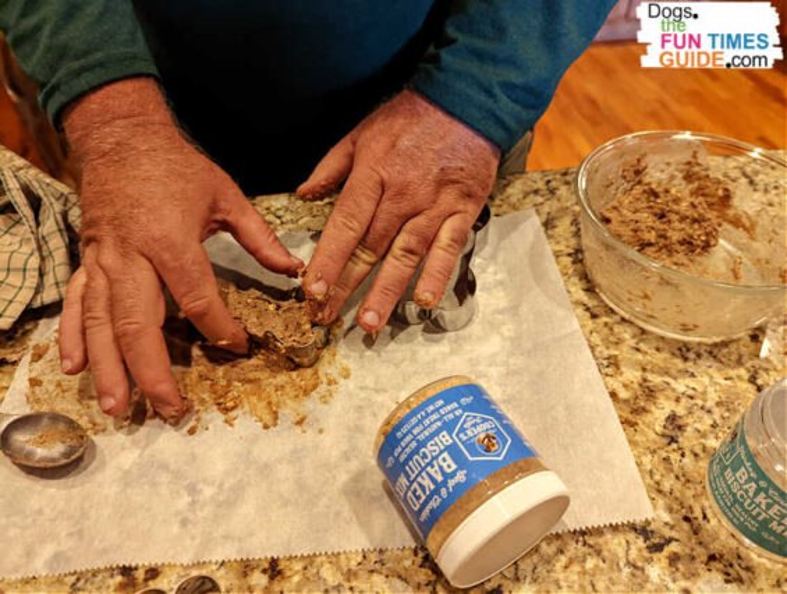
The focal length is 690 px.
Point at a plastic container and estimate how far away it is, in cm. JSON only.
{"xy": [467, 480], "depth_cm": 31.0}
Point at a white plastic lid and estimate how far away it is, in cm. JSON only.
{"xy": [503, 529], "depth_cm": 30.7}
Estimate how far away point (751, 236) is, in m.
0.452
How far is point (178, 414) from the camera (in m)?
0.384
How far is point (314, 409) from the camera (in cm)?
39.2
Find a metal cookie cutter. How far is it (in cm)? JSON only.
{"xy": [454, 290], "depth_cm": 42.7}
